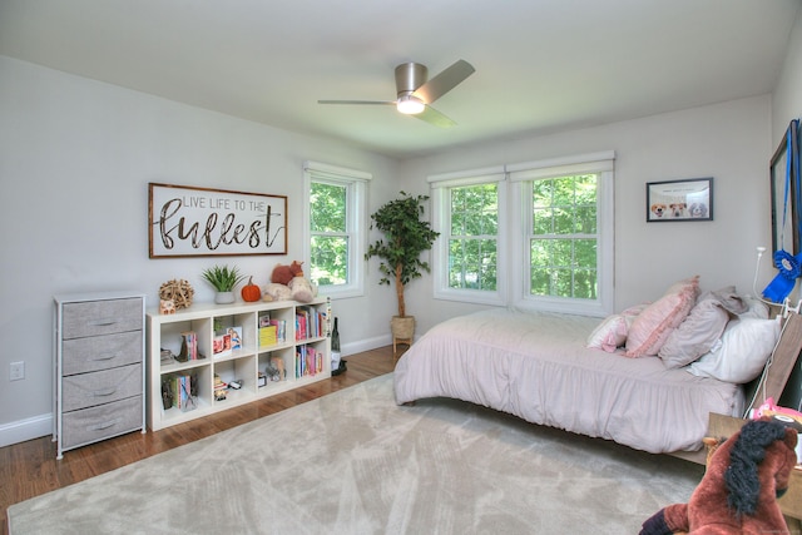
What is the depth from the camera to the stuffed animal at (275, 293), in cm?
352.9
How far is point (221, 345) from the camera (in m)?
3.123
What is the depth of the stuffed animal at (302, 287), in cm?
360.4
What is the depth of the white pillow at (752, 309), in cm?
213.3
